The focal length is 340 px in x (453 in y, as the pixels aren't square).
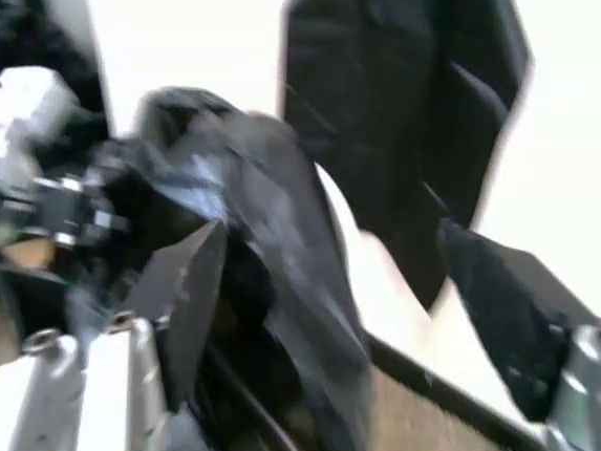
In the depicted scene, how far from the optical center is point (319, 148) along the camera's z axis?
0.488 meters

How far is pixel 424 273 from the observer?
490 mm

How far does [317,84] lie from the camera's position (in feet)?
1.504

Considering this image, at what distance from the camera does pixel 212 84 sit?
1.981ft
